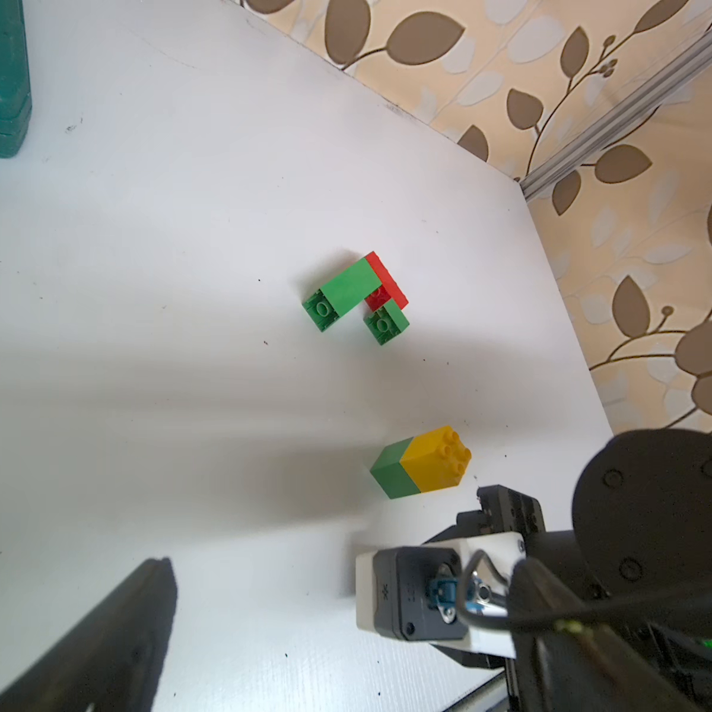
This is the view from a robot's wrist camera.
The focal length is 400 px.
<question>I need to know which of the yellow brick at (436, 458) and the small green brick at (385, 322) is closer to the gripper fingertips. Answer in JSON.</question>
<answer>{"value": "yellow brick"}</answer>
